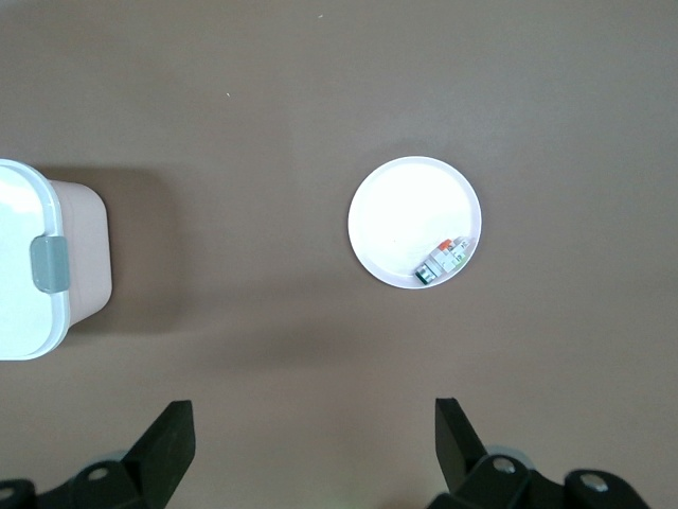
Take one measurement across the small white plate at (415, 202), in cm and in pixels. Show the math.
Real span ~ 18.5 cm
Opposite edges: (349, 222), (481, 222)
Span in pixels = 481 - 349 = 132 px
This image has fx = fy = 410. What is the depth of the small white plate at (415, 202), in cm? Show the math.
Depth = focal length * real span / span in pixels = 410 * 18.5 / 132 = 57.5 cm
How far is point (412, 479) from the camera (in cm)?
64.3
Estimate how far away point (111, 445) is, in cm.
67.0
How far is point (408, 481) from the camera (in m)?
0.645
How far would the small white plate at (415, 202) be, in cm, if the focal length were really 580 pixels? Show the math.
Depth = focal length * real span / span in pixels = 580 * 18.5 / 132 = 81.3 cm
